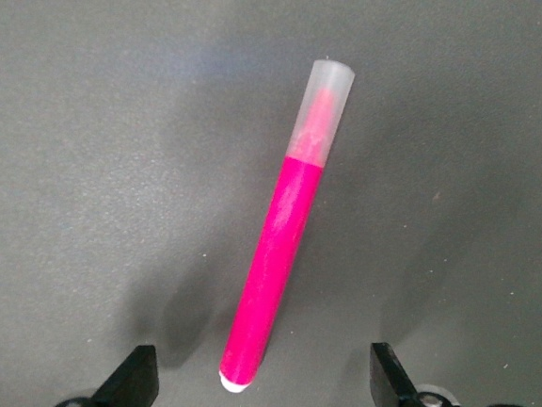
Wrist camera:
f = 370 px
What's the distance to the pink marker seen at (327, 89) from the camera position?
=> 5.3 inches.
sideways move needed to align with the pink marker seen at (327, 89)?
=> 1.0 inches to the right.
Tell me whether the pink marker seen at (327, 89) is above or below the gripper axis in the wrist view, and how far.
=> 4.6 inches up.
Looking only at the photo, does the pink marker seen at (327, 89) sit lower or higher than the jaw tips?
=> Higher.
